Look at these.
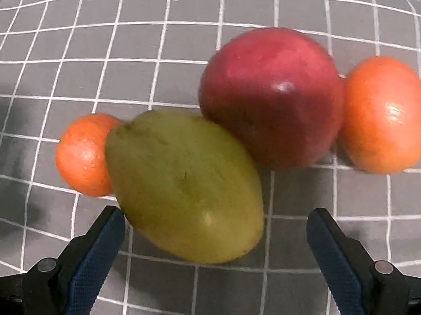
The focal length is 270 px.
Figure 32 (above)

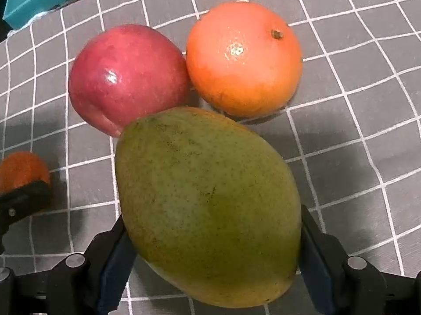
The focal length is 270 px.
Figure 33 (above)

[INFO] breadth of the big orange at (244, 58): 6cm
